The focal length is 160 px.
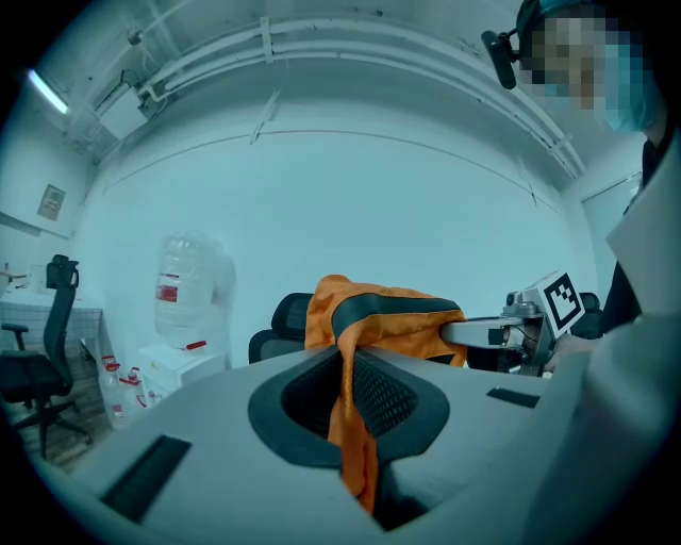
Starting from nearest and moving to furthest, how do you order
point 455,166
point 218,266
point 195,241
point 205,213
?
point 195,241, point 218,266, point 205,213, point 455,166

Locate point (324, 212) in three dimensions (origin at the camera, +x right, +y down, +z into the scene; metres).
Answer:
(-0.082, -0.282, 0.766)

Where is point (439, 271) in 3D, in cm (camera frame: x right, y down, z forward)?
(50.5, 1.4, 74.2)

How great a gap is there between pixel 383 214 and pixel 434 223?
0.29 meters

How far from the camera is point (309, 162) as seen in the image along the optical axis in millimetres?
813

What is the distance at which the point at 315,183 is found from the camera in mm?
791

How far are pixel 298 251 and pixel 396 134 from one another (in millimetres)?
1032

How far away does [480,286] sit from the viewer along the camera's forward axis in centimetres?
73.9

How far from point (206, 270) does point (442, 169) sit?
1428 millimetres

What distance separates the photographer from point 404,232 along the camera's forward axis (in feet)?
2.52

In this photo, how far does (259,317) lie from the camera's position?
2.196 ft

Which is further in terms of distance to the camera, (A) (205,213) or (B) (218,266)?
(A) (205,213)

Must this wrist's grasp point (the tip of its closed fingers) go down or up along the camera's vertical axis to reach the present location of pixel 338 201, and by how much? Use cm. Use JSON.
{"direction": "up", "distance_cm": 39.6}

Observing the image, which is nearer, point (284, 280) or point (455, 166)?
point (284, 280)

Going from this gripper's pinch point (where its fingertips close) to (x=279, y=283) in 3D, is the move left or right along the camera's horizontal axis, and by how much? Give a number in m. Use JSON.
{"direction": "left", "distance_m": 0.286}

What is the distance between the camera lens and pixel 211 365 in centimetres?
50.1

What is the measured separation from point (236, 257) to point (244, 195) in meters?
0.36

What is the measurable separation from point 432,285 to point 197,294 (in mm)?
1057

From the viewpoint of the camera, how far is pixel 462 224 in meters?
0.79

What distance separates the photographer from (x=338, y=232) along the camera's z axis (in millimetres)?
752

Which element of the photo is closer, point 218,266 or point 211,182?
point 218,266

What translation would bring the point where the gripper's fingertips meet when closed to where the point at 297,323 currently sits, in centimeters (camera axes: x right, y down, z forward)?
(-16.5, 14.2, 44.5)

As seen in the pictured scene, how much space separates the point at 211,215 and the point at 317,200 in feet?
2.03

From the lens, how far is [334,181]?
797mm

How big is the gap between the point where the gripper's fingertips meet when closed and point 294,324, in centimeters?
49.6

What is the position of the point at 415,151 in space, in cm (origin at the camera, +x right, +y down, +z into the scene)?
(49.0, -77.2, 86.0)

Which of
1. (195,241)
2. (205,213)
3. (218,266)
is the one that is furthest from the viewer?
(205,213)
